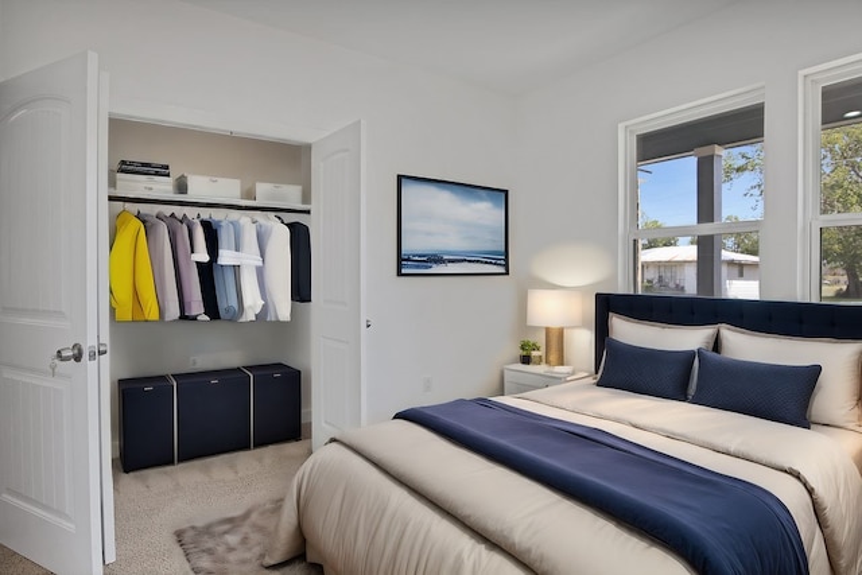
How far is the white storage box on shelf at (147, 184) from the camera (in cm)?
343.2
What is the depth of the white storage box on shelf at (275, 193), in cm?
398.0
